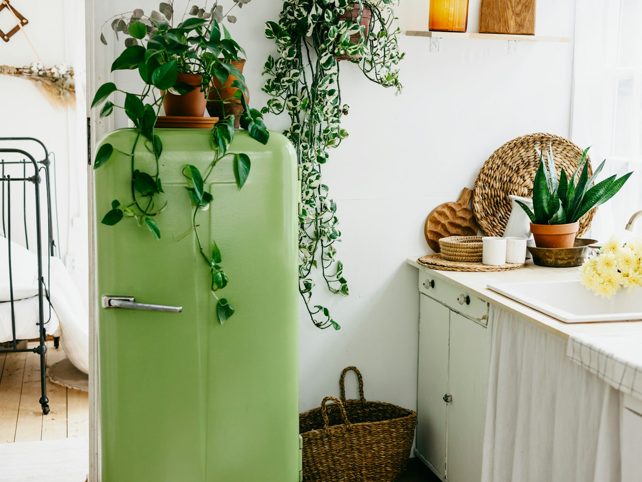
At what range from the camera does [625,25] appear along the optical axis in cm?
233

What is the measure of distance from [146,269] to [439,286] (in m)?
1.12

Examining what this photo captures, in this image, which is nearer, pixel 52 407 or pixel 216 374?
pixel 216 374

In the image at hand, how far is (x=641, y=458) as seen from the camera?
4.27ft

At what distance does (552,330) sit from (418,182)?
1049 millimetres

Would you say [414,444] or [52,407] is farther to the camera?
[52,407]

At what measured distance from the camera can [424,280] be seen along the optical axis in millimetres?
2455

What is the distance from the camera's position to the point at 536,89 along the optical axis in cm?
256

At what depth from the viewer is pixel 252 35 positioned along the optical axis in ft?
7.43

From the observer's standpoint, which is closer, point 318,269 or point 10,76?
point 318,269

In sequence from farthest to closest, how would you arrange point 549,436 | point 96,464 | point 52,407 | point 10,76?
1. point 10,76
2. point 52,407
3. point 96,464
4. point 549,436

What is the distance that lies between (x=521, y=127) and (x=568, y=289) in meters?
0.82

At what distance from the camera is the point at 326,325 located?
2.49 m

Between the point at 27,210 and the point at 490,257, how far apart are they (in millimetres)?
3516

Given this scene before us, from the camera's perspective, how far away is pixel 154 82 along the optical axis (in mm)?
1571

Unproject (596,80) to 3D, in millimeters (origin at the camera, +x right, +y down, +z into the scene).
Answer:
(1129, -656, 2477)

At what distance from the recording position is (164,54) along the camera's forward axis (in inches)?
64.9

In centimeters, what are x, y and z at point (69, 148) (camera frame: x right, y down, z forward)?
(-183, -67, 450)

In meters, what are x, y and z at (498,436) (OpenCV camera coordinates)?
(0.54, 0.60, 1.85)

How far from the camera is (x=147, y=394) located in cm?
178

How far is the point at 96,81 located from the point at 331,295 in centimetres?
117

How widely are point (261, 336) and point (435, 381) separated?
890mm

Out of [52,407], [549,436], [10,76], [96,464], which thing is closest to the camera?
[549,436]
